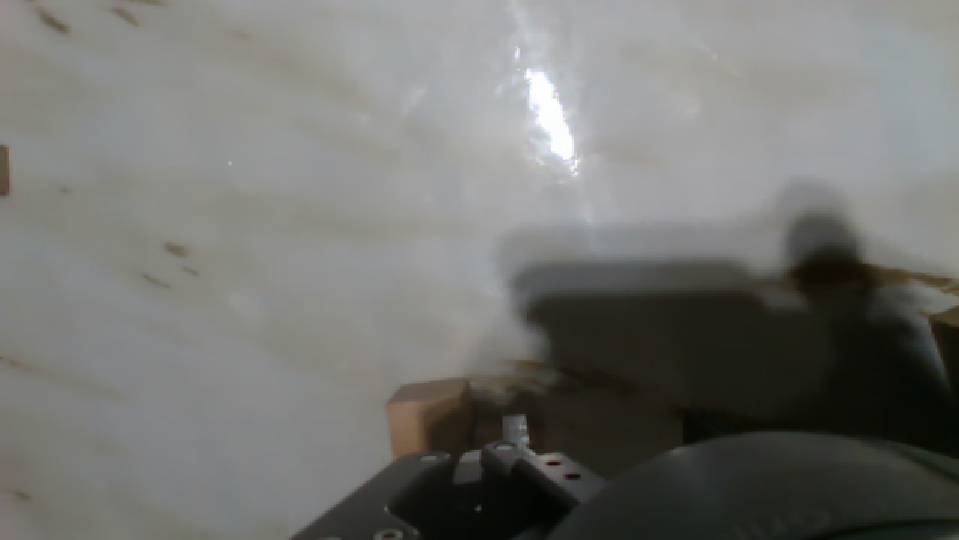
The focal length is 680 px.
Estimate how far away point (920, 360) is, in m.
0.28
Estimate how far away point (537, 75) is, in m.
0.28
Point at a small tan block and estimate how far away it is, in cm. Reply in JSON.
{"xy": [427, 407], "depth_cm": 26.4}
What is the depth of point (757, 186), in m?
0.28
